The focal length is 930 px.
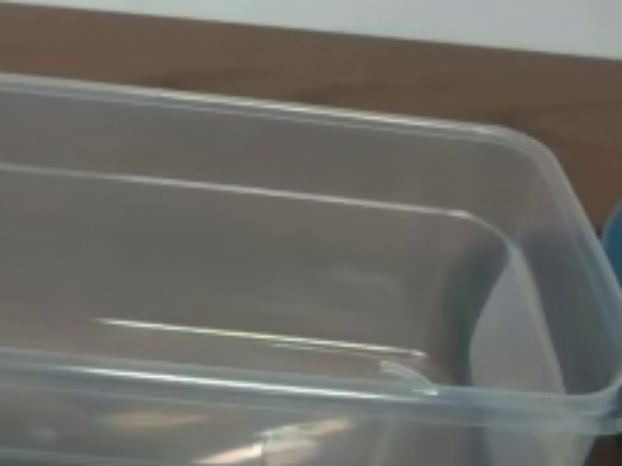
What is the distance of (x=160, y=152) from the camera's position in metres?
0.307

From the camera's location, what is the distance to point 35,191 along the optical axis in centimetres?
31.3

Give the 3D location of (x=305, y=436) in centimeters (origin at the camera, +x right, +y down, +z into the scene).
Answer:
(-0.2, 4.5, 21.2)

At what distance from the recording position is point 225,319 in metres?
0.349

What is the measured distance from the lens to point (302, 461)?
0.220 m

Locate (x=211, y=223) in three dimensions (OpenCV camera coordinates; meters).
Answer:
(-0.035, -0.004, 0.324)

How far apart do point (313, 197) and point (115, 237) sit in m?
0.072

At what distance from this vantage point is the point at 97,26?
22.46 inches

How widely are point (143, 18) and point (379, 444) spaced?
435 millimetres

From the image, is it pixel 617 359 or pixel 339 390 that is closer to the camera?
pixel 339 390

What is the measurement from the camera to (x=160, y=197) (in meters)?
0.317

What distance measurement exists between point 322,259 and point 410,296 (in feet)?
0.118

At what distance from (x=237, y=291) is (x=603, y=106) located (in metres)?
0.321

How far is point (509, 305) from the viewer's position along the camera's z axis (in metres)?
0.308

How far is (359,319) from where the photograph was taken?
1.147 feet

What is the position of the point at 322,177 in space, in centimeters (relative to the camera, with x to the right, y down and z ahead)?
(0.3, -1.9, 31.6)

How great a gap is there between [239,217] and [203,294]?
0.121 ft

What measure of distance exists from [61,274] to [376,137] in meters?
0.125

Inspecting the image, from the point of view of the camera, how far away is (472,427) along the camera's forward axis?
21.2 cm
